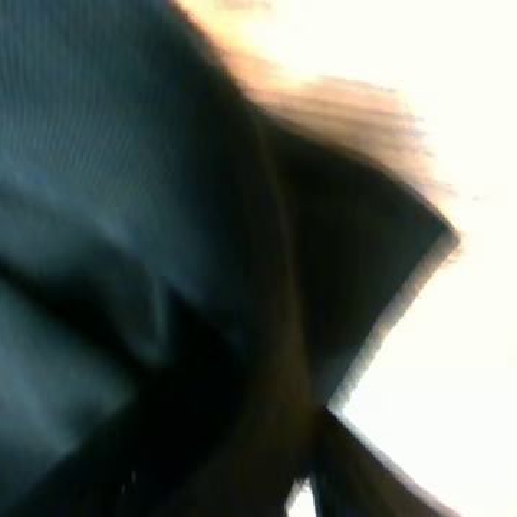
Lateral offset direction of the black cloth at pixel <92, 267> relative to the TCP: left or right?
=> Should be left.
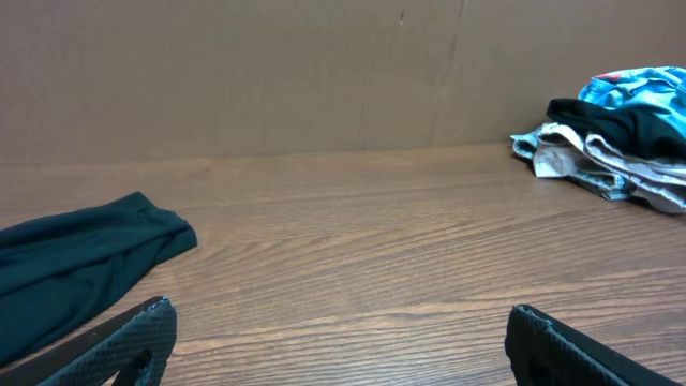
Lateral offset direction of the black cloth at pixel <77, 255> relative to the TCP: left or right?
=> Should be left.
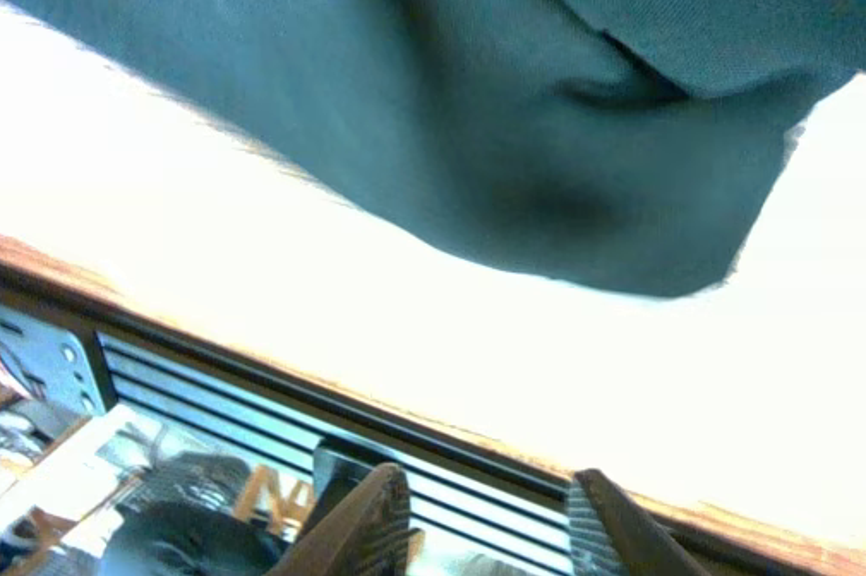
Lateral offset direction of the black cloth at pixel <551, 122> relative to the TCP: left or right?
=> Should be right.
